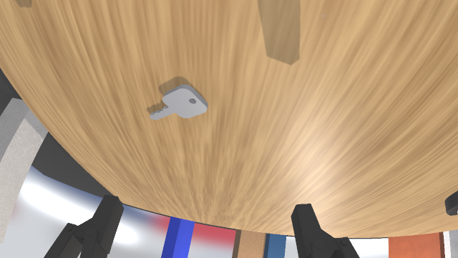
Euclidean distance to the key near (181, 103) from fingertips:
61 millimeters
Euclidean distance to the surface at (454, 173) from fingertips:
235 millimeters
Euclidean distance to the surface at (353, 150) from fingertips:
102 millimeters
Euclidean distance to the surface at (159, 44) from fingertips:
90 millimeters
